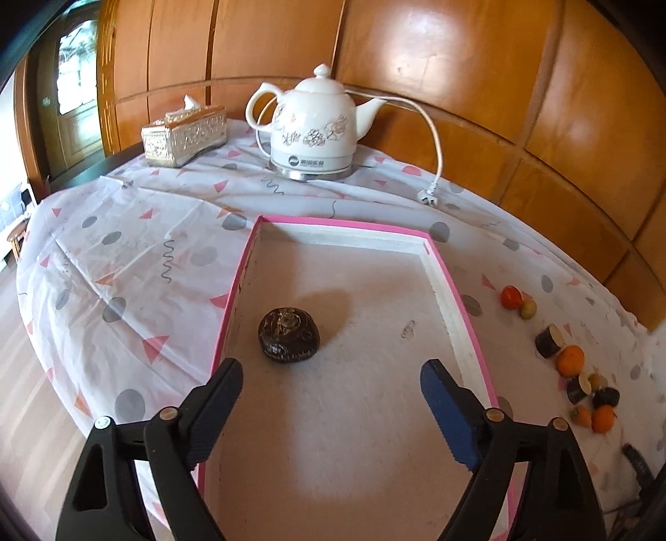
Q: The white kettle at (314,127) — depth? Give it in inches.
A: 12.5 in
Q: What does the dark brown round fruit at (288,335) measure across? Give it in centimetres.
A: 4.1 cm
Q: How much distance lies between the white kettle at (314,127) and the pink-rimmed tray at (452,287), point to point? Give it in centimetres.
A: 29.0 cm
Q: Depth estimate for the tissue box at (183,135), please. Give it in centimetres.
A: 36.1 cm
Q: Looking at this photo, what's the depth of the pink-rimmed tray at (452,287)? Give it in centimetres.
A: 21.5 cm
